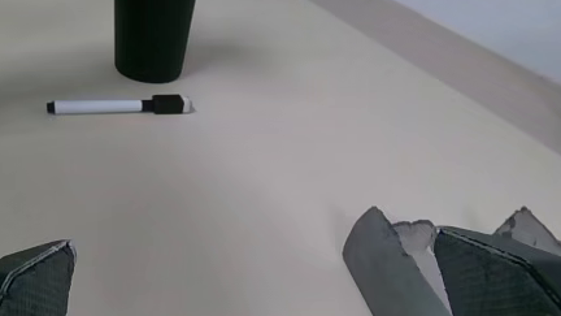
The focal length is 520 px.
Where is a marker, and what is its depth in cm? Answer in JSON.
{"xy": [162, 104], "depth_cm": 39.7}
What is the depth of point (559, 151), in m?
0.474
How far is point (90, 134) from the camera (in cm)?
36.5
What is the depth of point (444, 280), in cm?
9.7
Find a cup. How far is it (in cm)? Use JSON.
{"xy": [146, 3], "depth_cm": 39.3}
